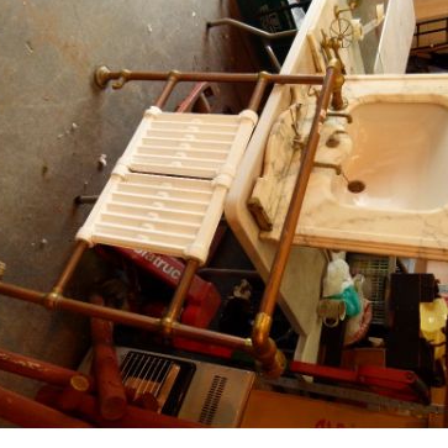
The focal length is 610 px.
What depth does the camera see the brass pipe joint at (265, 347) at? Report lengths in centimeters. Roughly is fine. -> 111 centimeters
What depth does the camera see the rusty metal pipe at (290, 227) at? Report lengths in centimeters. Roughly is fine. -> 121 centimeters
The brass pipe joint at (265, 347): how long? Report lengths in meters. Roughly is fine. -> 0.12 meters
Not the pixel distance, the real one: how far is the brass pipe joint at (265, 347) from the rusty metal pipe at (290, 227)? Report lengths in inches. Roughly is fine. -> 10 inches
